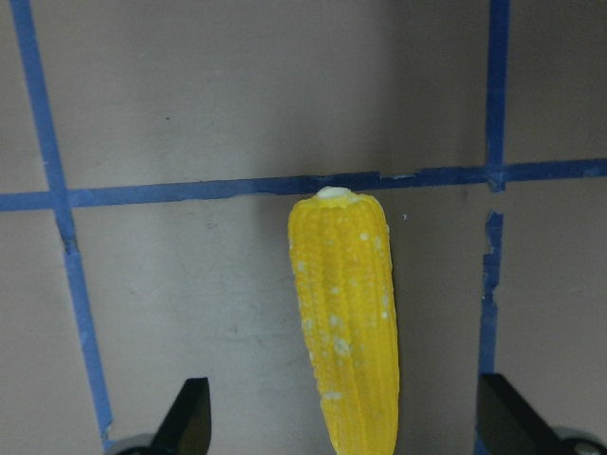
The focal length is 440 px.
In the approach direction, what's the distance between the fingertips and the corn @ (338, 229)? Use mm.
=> 46
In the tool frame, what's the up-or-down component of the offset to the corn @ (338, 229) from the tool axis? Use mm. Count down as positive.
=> -52
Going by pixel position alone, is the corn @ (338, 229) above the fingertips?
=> yes
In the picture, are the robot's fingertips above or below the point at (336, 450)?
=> above
